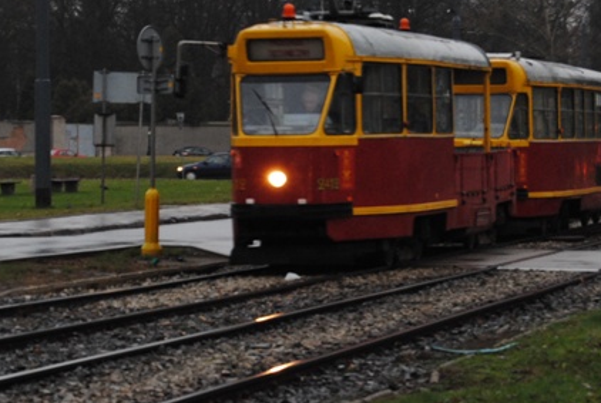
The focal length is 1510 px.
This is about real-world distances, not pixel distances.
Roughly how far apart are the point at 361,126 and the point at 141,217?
13886 millimetres

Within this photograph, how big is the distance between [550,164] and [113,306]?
13685 millimetres

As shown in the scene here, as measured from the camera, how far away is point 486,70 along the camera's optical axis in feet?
81.2

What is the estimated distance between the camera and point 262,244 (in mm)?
20683

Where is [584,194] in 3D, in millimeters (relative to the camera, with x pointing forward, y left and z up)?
(31020, -5762, 148)

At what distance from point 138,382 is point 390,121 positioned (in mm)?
9891

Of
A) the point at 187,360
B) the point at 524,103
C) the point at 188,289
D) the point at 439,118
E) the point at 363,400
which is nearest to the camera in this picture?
the point at 363,400

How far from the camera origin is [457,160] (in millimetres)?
23285

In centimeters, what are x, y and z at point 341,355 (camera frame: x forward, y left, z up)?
(1243, -33, -126)

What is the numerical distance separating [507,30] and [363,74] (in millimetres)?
61376

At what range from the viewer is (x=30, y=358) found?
42.0 feet

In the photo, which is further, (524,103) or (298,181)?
(524,103)

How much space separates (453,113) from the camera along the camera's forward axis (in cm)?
2314

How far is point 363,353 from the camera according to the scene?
506 inches

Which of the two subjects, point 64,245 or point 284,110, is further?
point 64,245

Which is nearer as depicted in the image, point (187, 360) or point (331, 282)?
point (187, 360)

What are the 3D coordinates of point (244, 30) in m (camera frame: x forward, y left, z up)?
(20.29, 0.76, 2.30)

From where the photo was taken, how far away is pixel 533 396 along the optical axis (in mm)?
10248

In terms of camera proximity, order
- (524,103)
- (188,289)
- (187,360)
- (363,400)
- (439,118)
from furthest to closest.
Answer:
(524,103), (439,118), (188,289), (187,360), (363,400)

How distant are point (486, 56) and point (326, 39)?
6908mm

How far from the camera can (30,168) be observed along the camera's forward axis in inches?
2485

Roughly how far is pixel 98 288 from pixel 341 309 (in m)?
4.21

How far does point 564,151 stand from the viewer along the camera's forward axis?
29.4m
